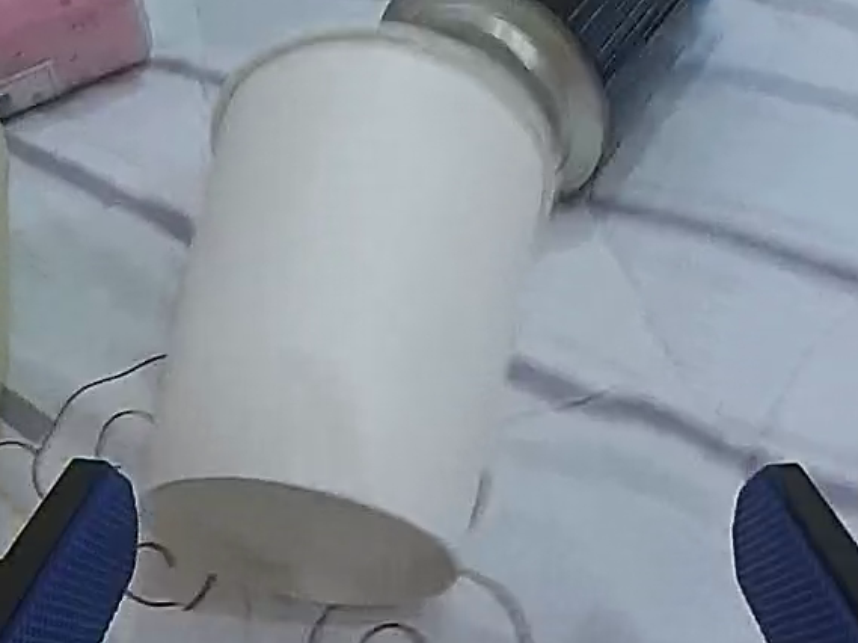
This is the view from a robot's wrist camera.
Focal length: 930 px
<question>Determine the length of the white paper cup at column 383, row 171. Report lengths in cm. Answer in JSON.</question>
<answer>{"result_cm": 10.4}</answer>
<question>Does the white paper cup at column 383, row 171 fit in 10 cm of space side to side? Answer in JSON.</question>
<answer>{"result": true}</answer>
<question>How far off is the white paper cup at column 383, row 171 from whoever took this picture, in cm? Answer in JSON.</question>
<answer>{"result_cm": 15.8}</answer>
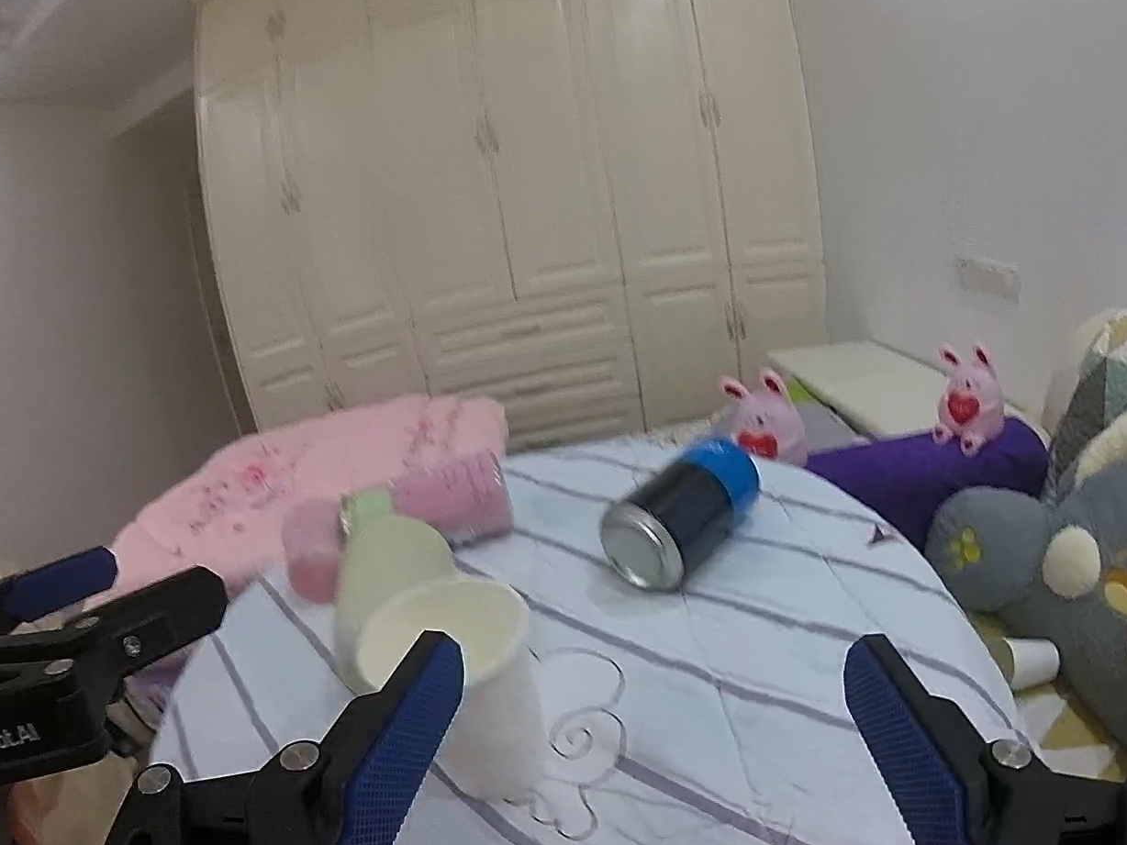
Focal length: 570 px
<question>Determine the length of the blue can. Report lengths in cm. Answer in JSON.</question>
<answer>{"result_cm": 12.2}</answer>
<question>Does the blue can fit in 8 cm of space side to side? Answer in JSON.</question>
<answer>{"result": true}</answer>
<question>How far off is the white paper cup at column 489, row 751 from whoever took this picture, in cm? Answer in JSON.</question>
<answer>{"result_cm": 20.7}</answer>
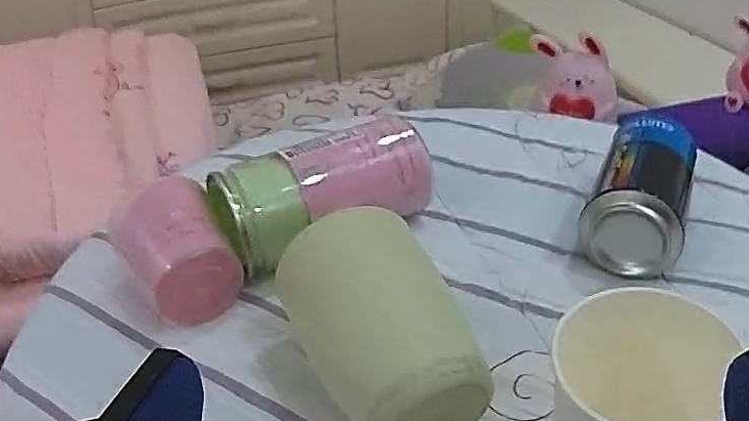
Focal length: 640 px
<question>How far off is the blue can from whoever took this picture, in cm? Answer in JSON.</question>
<answer>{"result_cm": 35.8}</answer>
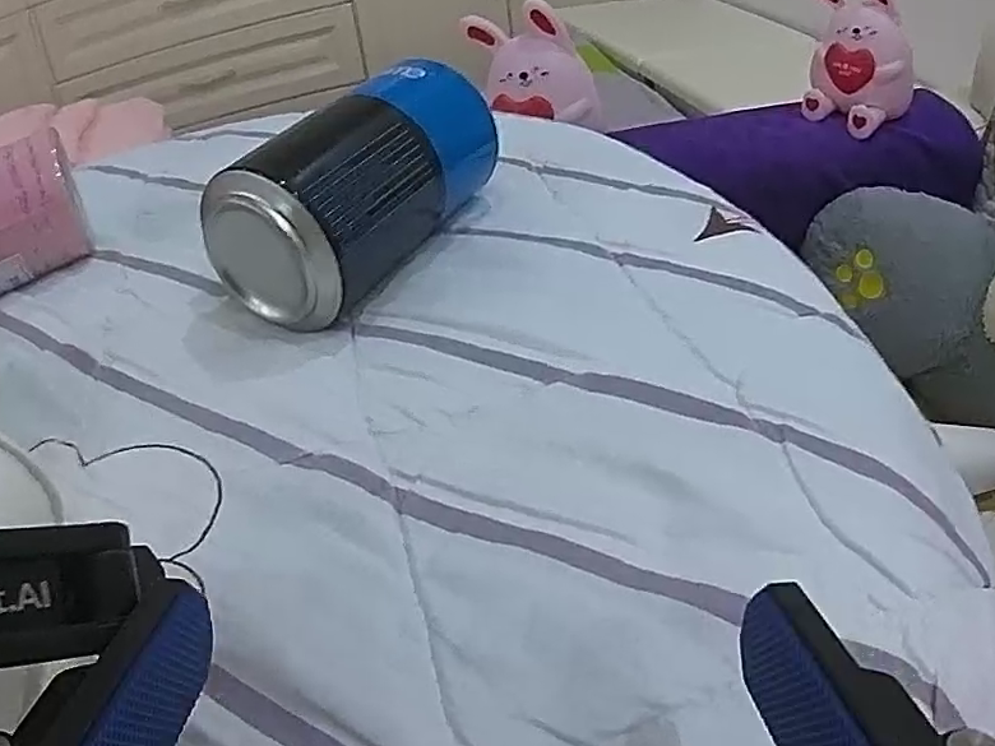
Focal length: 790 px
<question>How far off is the blue can from whoever took this picture, in cm? Answer in JSON.</question>
<answer>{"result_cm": 24.2}</answer>
